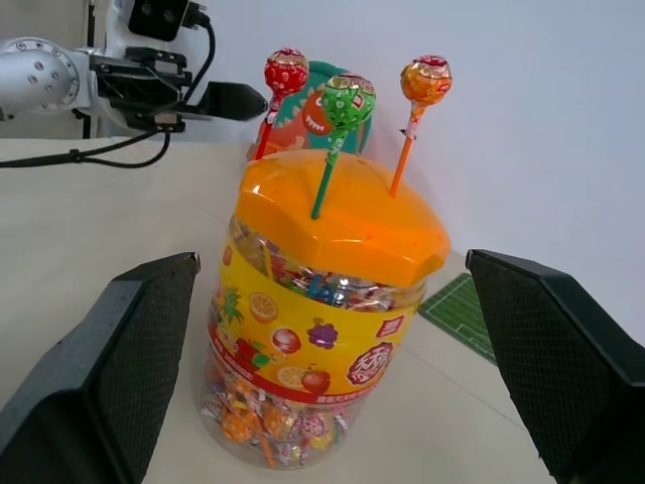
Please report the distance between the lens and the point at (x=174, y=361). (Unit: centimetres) about 8.5 centimetres
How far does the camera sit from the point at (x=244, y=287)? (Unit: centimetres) about 24.1 centimetres
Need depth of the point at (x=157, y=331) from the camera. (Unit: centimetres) about 7.5 centimetres
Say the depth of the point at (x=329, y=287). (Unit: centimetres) about 21.8 centimetres
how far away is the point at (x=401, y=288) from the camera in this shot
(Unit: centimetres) about 22.6 centimetres
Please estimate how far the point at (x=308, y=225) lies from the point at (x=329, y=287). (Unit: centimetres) about 3.7 centimetres
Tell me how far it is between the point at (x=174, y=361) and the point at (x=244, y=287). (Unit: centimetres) about 15.7 centimetres
